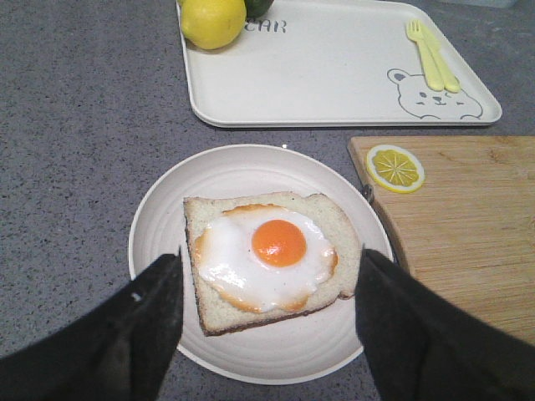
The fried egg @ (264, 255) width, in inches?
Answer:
3.5 inches
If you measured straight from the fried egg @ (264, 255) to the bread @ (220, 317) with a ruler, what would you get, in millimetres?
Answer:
54 millimetres
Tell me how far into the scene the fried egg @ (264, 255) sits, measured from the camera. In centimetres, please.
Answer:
30.0 centimetres
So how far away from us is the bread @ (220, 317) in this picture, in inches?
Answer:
10.8 inches
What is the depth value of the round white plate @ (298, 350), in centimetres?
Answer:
28.4 centimetres
